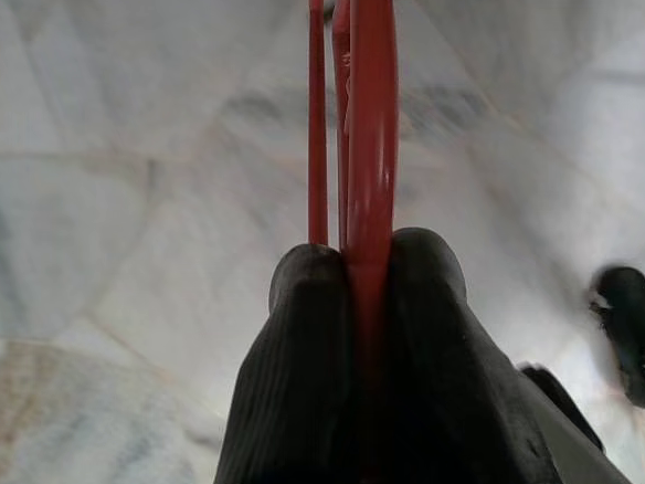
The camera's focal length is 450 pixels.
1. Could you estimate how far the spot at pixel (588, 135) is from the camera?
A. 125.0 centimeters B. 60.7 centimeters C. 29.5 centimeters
B
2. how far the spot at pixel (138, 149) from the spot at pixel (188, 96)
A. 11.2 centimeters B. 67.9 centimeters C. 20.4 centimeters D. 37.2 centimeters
A
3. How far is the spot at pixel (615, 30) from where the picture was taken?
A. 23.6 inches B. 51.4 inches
A
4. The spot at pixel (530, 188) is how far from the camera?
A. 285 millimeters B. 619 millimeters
B
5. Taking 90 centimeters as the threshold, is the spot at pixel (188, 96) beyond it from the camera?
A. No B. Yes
A
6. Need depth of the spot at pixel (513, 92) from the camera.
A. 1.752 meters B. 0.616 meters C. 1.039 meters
B
